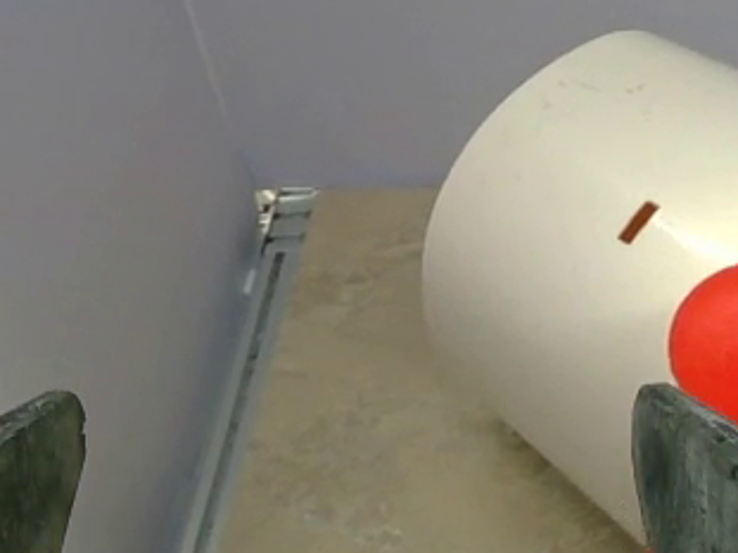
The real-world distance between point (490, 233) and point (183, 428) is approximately 330 mm.
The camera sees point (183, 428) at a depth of 687 mm.
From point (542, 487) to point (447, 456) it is 67 mm.
